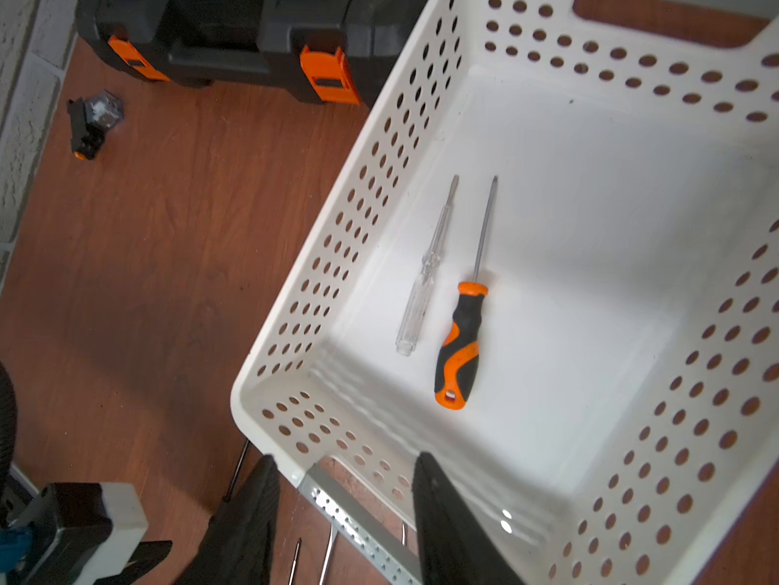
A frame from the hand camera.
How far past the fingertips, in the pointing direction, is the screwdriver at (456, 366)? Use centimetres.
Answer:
10.8 centimeters
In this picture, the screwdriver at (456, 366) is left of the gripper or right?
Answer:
right
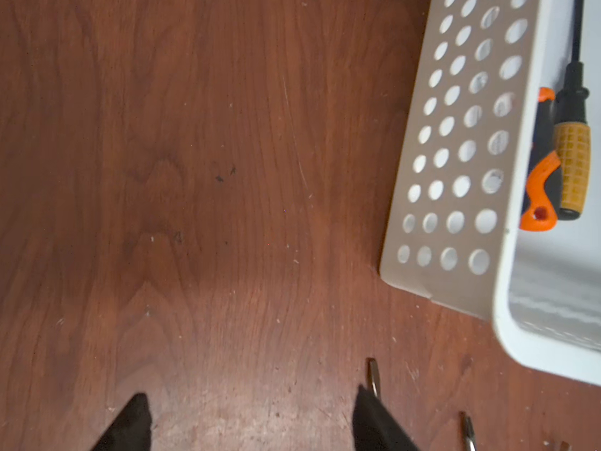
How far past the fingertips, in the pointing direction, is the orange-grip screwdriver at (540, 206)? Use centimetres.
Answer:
12.0 centimeters
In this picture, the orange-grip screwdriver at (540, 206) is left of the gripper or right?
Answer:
right
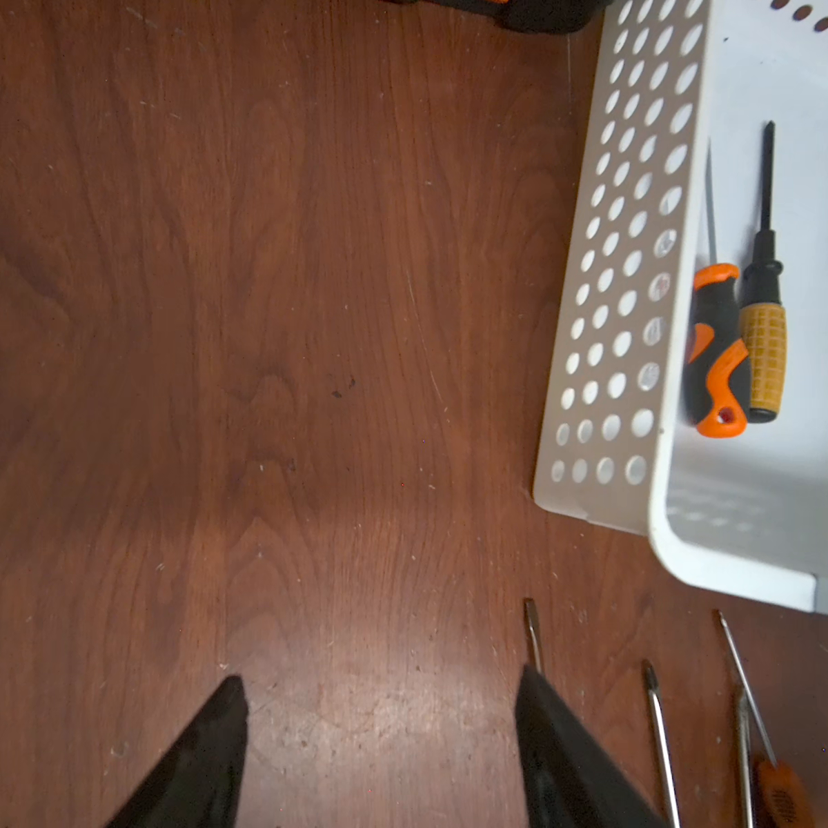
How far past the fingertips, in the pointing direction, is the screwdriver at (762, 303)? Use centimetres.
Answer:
17.6 centimeters
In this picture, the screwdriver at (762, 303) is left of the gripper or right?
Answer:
right
